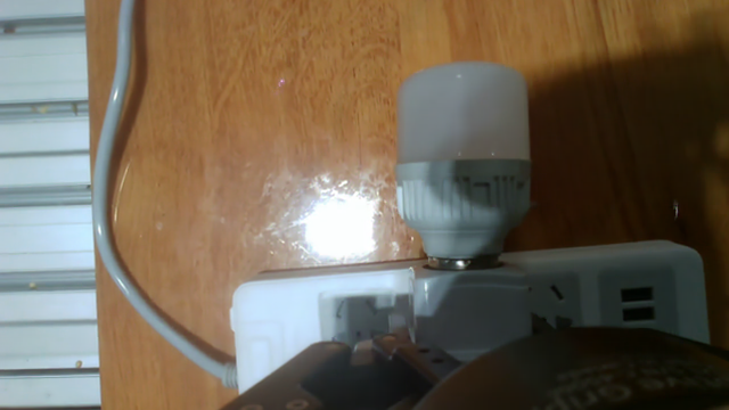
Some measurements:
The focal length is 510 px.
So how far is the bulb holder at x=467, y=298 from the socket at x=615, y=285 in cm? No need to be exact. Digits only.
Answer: 10
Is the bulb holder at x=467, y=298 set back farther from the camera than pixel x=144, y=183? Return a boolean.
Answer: false
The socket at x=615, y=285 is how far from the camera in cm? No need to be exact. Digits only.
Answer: 23
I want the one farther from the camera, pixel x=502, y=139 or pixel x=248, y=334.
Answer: pixel x=248, y=334
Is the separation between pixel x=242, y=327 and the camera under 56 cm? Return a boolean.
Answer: true
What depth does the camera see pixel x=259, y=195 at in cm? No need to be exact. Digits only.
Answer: 27
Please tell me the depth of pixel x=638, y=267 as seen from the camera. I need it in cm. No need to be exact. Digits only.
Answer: 23
